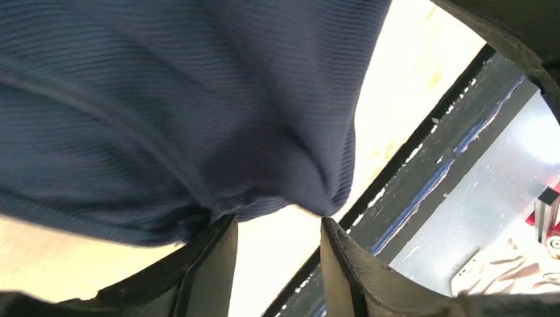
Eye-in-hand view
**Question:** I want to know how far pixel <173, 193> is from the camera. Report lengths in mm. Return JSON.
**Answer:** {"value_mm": 154}

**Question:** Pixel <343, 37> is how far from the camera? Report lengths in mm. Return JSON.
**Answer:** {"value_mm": 136}

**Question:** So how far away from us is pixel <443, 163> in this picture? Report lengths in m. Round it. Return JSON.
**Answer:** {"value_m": 0.30}

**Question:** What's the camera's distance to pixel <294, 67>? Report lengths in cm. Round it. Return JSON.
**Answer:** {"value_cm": 12}

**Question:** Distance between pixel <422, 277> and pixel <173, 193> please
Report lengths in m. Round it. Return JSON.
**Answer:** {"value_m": 0.41}

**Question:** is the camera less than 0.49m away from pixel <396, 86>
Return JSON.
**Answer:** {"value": true}

